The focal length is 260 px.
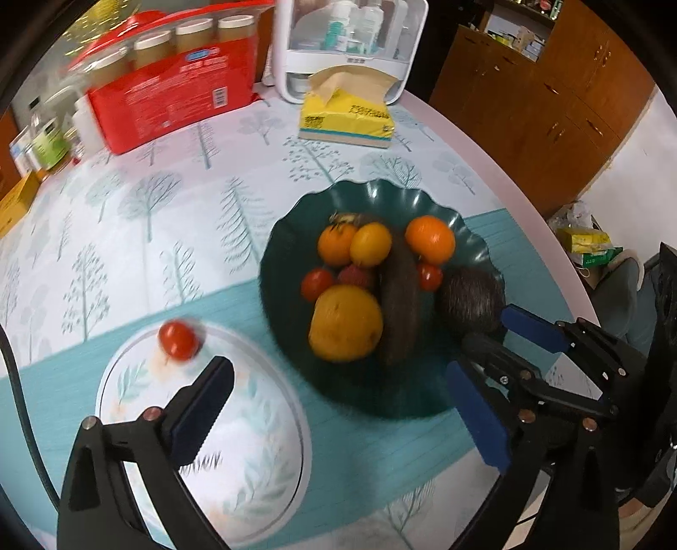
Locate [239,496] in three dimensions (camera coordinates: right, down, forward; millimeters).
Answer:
(-75, 161, 140)

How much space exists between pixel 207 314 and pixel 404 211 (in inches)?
8.90

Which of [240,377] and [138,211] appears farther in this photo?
[138,211]

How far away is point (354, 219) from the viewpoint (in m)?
0.241

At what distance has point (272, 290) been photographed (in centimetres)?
19.9

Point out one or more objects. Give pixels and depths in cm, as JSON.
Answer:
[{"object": "blackened banana", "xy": [397, 296], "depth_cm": 19.6}, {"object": "large yellow-orange fruit", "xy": [345, 323], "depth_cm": 16.5}, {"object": "dark avocado", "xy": [470, 303], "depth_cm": 18.9}]

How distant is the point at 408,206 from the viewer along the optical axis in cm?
27.3

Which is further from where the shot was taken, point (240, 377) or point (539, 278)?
point (539, 278)

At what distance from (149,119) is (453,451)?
22.65 inches

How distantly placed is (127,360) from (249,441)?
13.0 cm

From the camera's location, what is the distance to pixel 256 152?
0.306 meters

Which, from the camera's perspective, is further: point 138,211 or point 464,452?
point 138,211

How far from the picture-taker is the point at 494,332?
0.208 metres

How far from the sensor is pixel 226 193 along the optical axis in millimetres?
265

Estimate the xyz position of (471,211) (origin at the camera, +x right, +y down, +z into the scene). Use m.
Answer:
(0.188, -0.105, 0.319)

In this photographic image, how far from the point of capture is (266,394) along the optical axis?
183 mm

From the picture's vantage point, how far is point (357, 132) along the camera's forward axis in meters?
0.322

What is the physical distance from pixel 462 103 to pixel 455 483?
6.938ft
